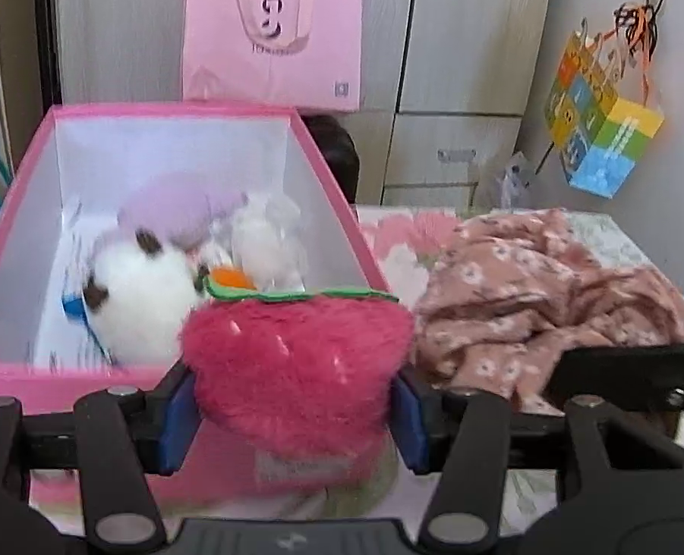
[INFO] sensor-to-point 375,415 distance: 125mm
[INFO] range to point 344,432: 124mm
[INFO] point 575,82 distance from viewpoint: 948mm
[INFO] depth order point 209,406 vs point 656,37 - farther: Point 656,37
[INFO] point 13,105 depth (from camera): 1066mm
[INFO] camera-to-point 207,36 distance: 874mm
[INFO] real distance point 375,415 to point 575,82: 1007mm
